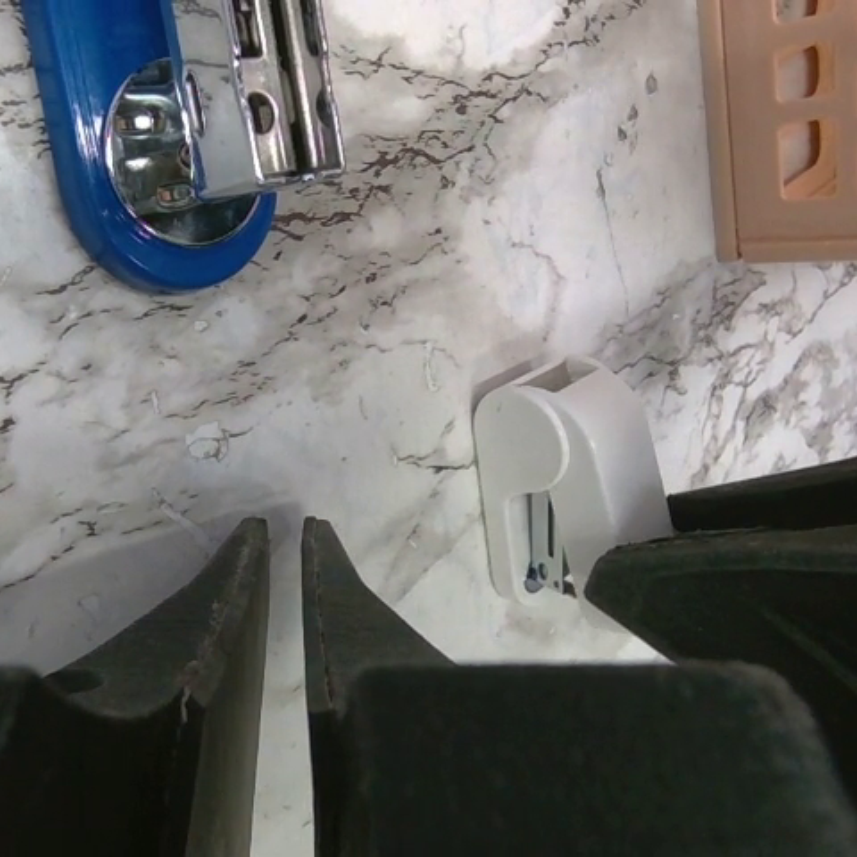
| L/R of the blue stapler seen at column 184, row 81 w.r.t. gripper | Left. |
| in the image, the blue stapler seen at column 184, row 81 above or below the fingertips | Above. |
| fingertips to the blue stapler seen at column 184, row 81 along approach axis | 2 cm. |
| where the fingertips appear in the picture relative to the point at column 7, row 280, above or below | Below. |
